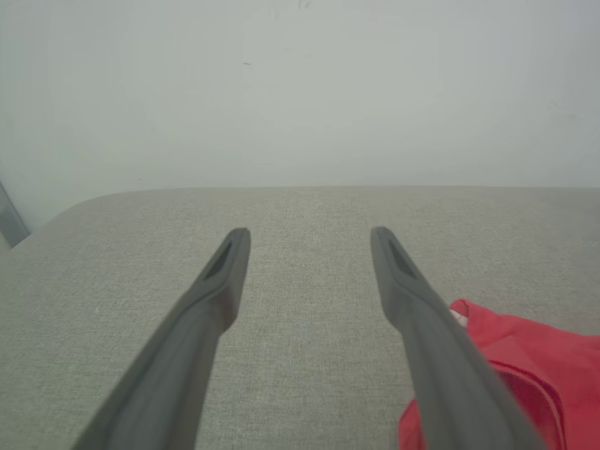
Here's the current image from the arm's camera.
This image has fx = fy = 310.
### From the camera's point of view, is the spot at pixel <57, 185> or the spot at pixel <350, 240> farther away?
spot at pixel <57, 185>

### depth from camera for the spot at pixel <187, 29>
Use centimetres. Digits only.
53.1

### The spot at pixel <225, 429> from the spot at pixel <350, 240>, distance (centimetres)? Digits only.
21.1

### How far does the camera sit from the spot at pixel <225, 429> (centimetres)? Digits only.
19.4

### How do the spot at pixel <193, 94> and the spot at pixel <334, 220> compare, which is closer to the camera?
spot at pixel <334, 220>

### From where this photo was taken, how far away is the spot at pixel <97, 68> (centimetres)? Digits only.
58.1

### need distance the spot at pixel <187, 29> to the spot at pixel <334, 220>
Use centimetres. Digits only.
44.0

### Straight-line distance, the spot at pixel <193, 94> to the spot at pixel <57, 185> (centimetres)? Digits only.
42.6

